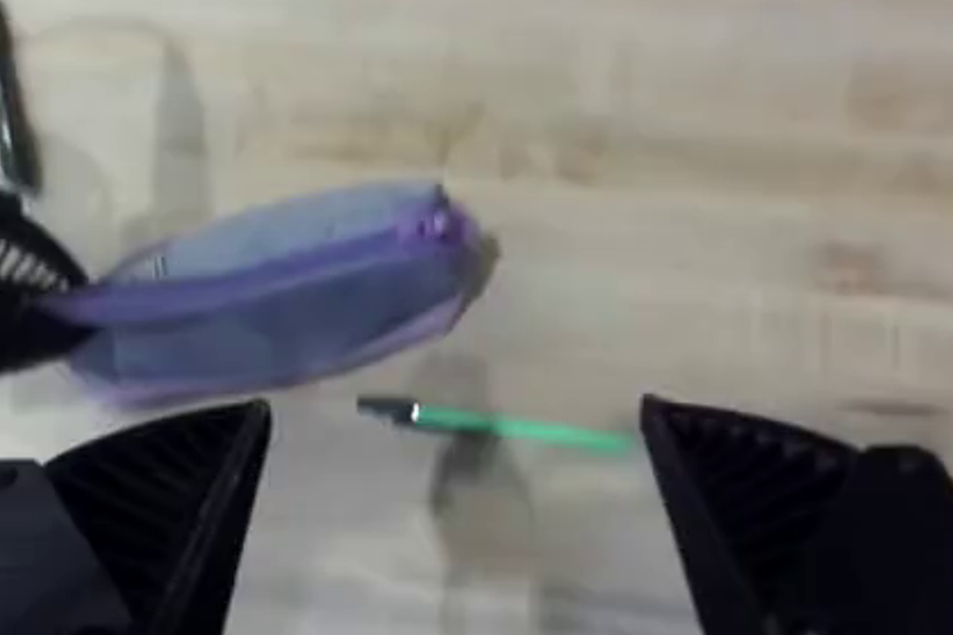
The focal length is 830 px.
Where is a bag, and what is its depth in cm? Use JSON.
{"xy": [276, 299], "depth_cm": 37.3}
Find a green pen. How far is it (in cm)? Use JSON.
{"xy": [405, 413], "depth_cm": 44.0}
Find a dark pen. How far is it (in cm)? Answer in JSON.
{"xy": [12, 121], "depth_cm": 49.4}
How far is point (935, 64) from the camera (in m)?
0.446
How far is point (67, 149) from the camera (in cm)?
49.3
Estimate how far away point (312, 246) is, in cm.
37.0
